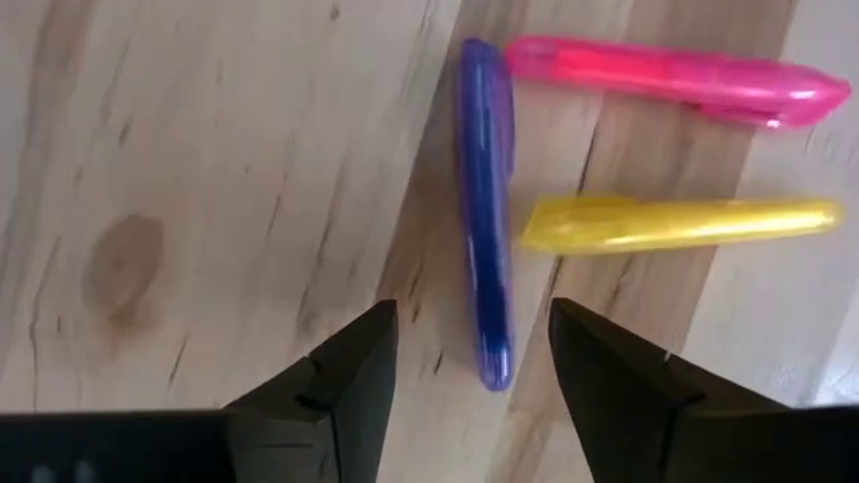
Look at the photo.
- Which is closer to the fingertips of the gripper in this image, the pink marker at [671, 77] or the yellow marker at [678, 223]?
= yellow marker
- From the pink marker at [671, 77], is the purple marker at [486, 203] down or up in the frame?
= down
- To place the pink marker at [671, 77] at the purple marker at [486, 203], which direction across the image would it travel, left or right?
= left
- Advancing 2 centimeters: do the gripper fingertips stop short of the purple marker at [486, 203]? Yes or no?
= No
